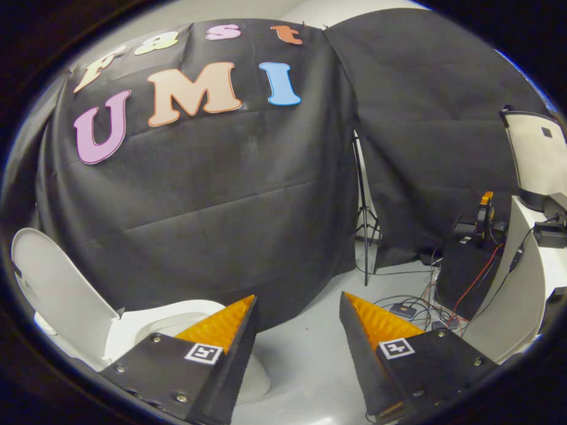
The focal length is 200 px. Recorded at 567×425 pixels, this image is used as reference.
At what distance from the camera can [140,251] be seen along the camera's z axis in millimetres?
624

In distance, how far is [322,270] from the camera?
99.4 centimetres

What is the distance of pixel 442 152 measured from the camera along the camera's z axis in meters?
0.66

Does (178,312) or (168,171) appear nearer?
(178,312)

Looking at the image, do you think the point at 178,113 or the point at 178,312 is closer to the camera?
the point at 178,312

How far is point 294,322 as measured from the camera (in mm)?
827

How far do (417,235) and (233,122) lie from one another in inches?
44.65

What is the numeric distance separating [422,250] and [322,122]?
0.98m

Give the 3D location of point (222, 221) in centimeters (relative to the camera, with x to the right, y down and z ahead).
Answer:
(-23.8, 4.0, 74.9)

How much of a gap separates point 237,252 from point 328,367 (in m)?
0.64

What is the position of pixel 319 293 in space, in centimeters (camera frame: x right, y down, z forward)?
(20.2, 52.9, 104.3)

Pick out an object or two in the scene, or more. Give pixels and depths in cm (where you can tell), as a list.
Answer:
- white curved table (514, 287)
- black cloth wall (208, 196): 72.2 cm
- white toilet lid (58, 294)
- light stand (365, 226): 113.5 cm
- white panel (538, 156)

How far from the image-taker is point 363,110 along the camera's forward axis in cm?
88.8

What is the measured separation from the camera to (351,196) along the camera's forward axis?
3.418 ft

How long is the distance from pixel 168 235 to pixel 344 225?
33.80 inches

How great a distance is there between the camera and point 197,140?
66.7cm

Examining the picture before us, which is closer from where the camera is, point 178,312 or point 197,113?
point 178,312

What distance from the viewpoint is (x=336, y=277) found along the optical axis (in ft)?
3.75
